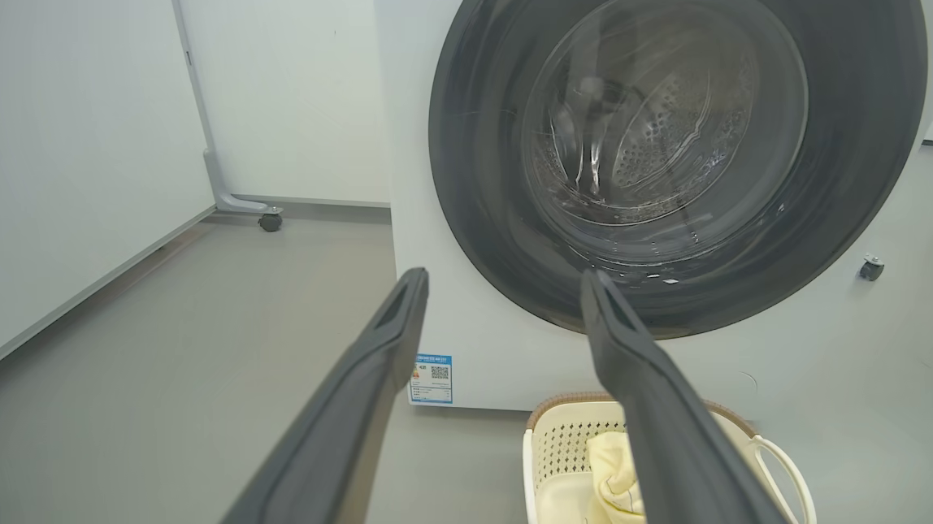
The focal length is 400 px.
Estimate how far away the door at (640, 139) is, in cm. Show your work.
Real size ≈ 47.3 cm
Edges: (429, 139), (913, 139)
Apparent size = 913 - 429 = 484 px
Distance = focal length · real size / apparent size = 400 · 47.3 / 484 = 39.1 cm
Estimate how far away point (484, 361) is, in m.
0.577
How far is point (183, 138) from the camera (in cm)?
100.1
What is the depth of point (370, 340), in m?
0.085
